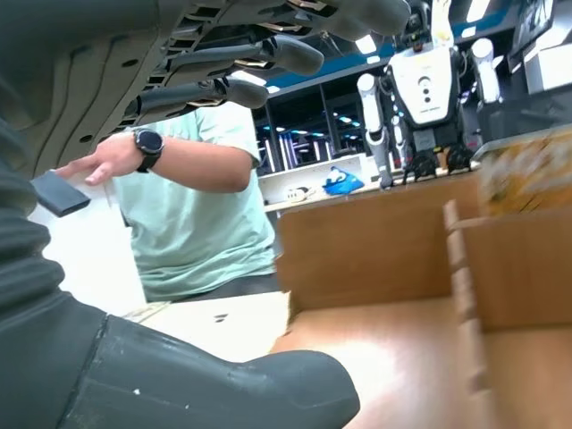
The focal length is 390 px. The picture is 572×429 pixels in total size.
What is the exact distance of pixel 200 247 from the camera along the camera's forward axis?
3.128 feet

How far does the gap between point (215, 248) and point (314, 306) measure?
2.463 feet

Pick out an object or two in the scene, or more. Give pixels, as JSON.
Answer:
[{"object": "wooden box", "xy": [362, 242]}]

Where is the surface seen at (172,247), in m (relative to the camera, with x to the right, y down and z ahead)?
(-0.272, 0.079, 0.952)

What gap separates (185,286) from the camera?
0.933 m

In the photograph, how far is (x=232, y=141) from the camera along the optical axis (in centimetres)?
84.7

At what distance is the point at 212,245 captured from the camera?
960 mm

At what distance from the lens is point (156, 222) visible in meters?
0.966

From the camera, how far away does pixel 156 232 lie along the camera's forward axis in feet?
3.165

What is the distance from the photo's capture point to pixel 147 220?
97.5 centimetres

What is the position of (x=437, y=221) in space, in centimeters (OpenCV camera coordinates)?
(8.0, 0.4, 19.9)

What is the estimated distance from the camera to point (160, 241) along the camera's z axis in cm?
96.2
